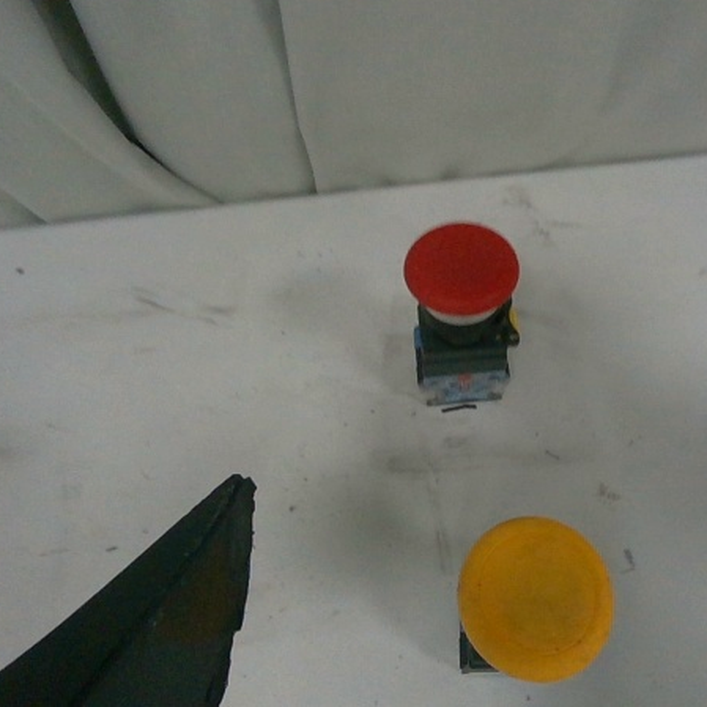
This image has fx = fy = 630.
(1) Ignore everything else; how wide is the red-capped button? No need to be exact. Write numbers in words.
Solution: thirty-seven millimetres
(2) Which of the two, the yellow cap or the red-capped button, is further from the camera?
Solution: the red-capped button
